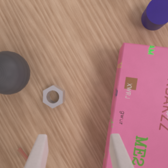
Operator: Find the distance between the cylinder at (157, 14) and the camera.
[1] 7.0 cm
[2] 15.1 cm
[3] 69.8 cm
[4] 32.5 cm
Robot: 2
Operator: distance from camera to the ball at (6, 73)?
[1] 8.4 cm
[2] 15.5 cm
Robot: 2
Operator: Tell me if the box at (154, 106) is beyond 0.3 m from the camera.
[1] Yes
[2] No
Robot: 2
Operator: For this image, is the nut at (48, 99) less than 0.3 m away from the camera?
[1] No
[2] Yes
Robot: 2
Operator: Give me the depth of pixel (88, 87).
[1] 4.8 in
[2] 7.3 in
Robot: 2
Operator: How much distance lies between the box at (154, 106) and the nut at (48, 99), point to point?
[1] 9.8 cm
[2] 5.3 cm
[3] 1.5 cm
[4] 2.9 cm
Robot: 1
